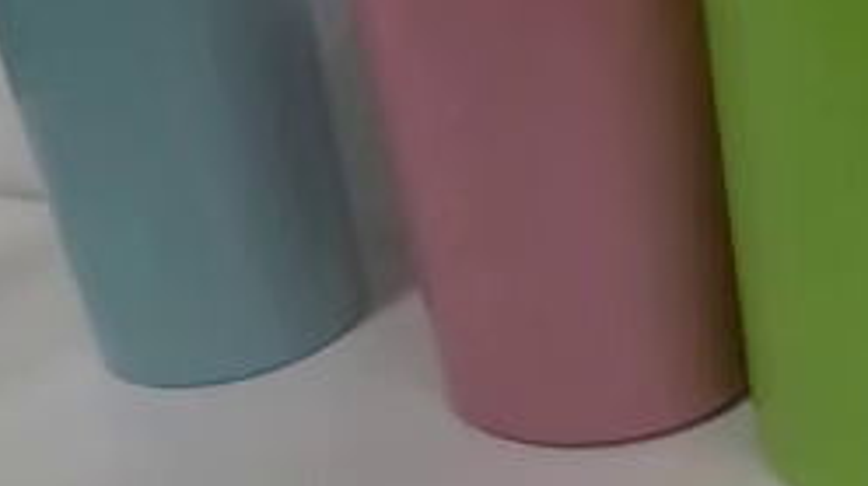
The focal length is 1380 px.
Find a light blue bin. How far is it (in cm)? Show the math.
Location: (169, 99)
Edges: (39, 167), (327, 110)
Span in pixels = √((327 − 39)² + (167 − 110)²) = 294 px
Actual span ≈ 13.9 cm
Distance = focal length × actual span / span in pixels = 1380 × 13.9 / 294 = 65.2 cm
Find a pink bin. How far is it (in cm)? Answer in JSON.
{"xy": [544, 82], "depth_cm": 48.0}
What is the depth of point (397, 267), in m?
0.76
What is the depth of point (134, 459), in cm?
62.2
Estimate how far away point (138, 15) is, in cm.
58.2
